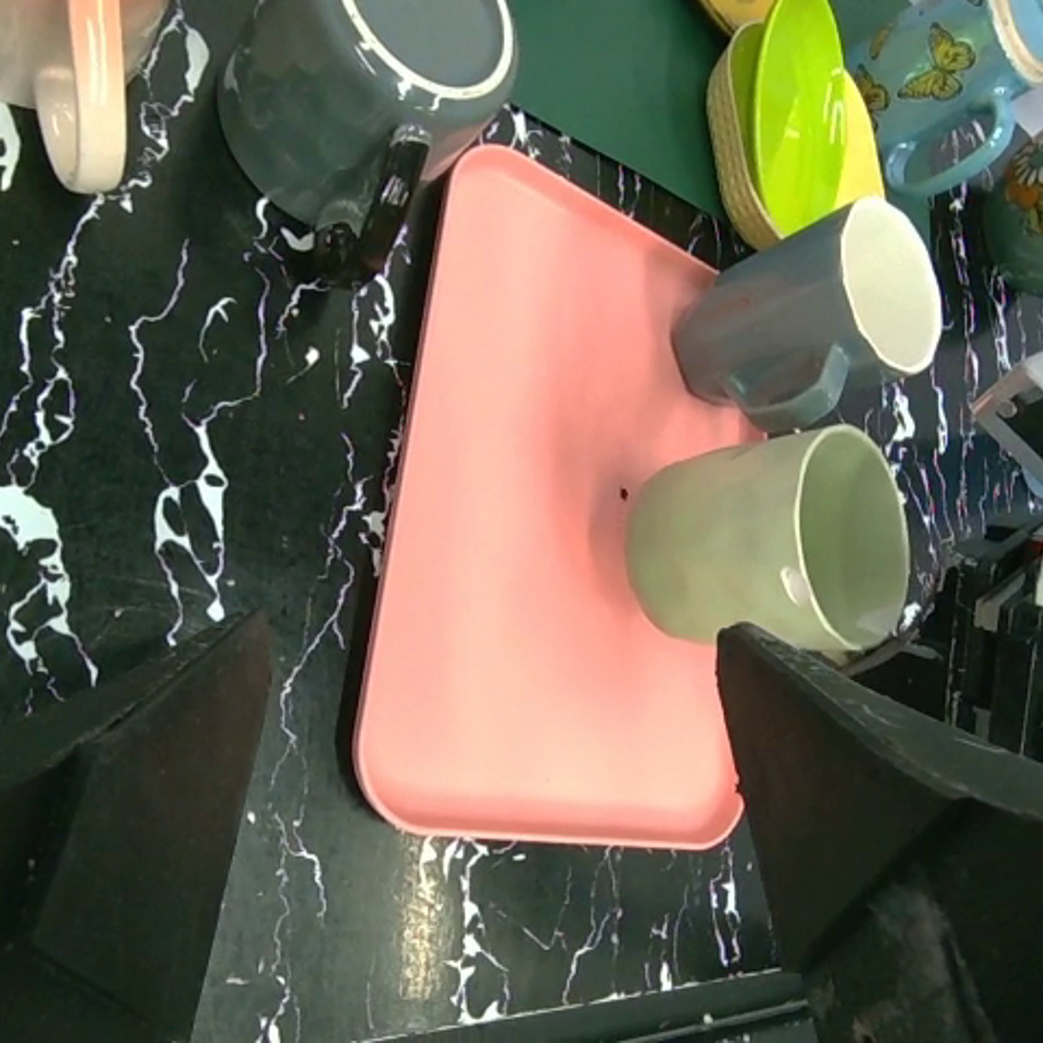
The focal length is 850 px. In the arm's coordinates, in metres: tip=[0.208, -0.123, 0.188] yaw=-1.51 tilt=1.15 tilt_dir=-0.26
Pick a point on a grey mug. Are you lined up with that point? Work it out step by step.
Grey mug: at (355, 98)
Going straight down, the gripper lands at: (202, 658)
Offset right in the picture ≈ 0.014 m
Offset up in the picture ≈ 0.181 m
Picture right, in the arm's axes = (cos(yaw), sin(yaw)) = (cos(-1.51), sin(-1.51)) = (0.061, -0.998)
Picture up, in the arm's axes = (-sin(yaw), cos(yaw)) = (0.998, 0.061)
Move = offset right * picture right + offset up * picture up = 0.014 * (0.061, -0.998) + 0.181 * (0.998, 0.061) = (0.181, -0.003) m
New position = tip + move = (0.208, -0.123) + (0.181, -0.003) = (0.389, -0.126) m
Distance to move = sqrt(0.181^2 + (-0.003)^2) = 0.181 m
Lined up (within 0.02 m)? 0.181 >= 0.02, so no
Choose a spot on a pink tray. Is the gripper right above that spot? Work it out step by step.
Pink tray: at (533, 711)
Going straight down, the gripper lands at: (202, 658)
Offset right in the picture ≈ 0.144 m
Offset up in the picture ≈ -0.019 m
Picture right, in the arm's axes = (cos(yaw), sin(yaw)) = (cos(-1.51), sin(-1.51)) = (0.061, -0.998)
Picture up, in the arm's axes = (-sin(yaw), cos(yaw)) = (0.998, 0.061)
Move = offset right * picture right + offset up * picture up = 0.144 * (0.061, -0.998) + (-0.019) * (0.998, 0.061) = (-0.010, -0.145) m
New position = tip + move = (0.208, -0.123) + (-0.010, -0.145) = (0.198, -0.268) m
Distance to move = sqrt((-0.010)^2 + (-0.145)^2) = 0.145 m
Lined up (within 0.02 m)? 0.145 >= 0.02, so no
